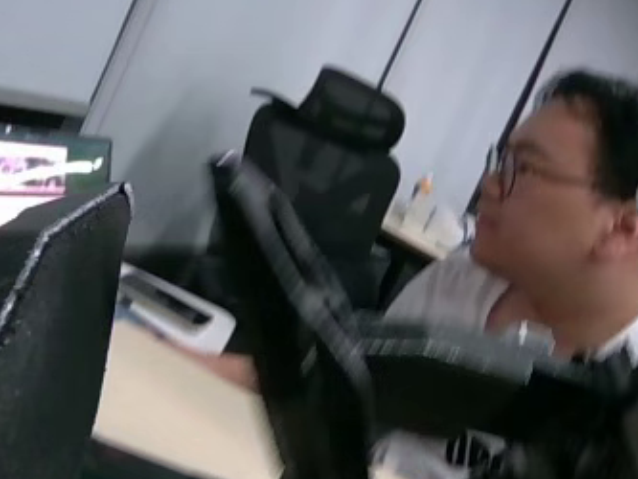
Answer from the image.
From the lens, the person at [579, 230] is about 793 millimetres away.
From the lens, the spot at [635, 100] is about 768 millimetres away.
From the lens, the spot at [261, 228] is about 130 millimetres away.
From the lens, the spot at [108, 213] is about 96 millimetres away.
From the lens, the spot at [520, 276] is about 840 millimetres away.
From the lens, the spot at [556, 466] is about 160 millimetres away.
